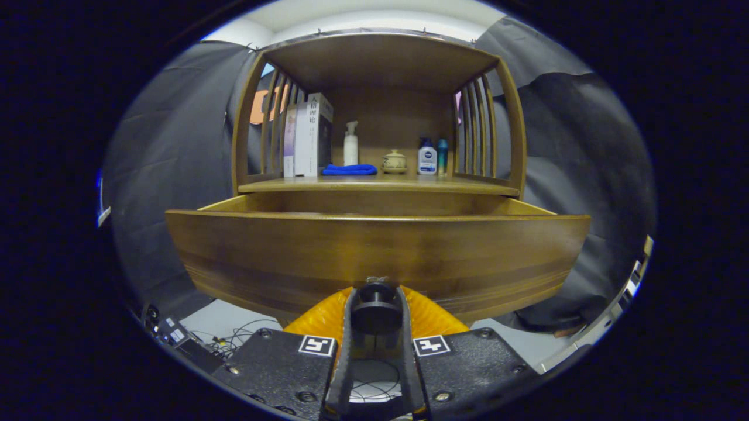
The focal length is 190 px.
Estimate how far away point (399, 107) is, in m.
0.55
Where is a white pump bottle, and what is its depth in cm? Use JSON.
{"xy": [350, 144], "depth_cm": 54.0}
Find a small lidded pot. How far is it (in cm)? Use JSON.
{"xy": [394, 160], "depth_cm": 52.3}
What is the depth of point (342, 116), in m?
0.55
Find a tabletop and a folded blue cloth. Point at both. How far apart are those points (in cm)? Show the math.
Tabletop: pixel (375, 185), depth: about 28.0 cm
Folded blue cloth: pixel (349, 170), depth: about 46.7 cm
Gap across the image: about 10.6 cm
Depth gap = 46.7 - 28.0 = 18.7 cm
Distance = sqrt(gap across the image^2 + depth gap^2) = sqrt(10.6^2 + 18.7^2) = 21.5 cm
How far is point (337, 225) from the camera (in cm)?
12.7
